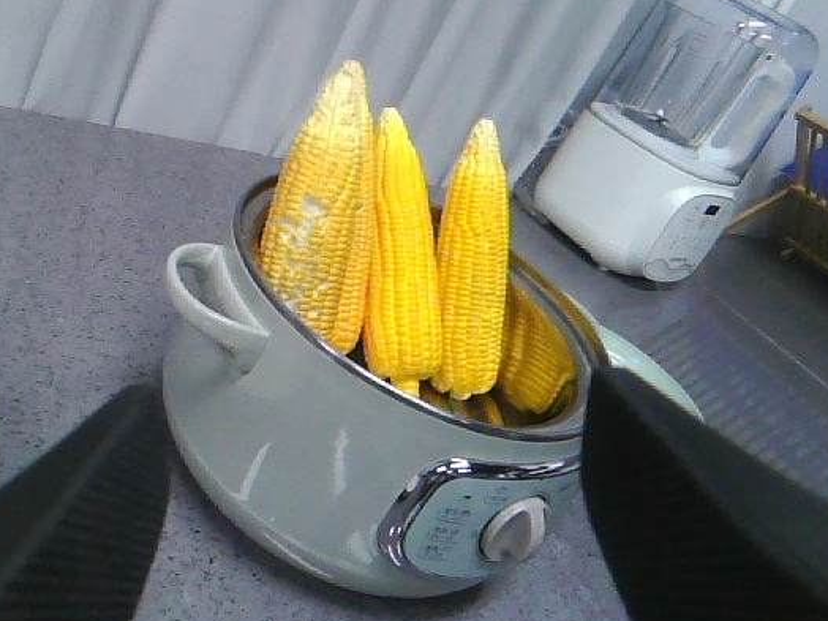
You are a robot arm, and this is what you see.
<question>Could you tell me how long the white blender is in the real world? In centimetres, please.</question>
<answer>35.4 centimeters</answer>
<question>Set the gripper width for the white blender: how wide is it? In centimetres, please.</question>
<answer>21.4 centimeters</answer>
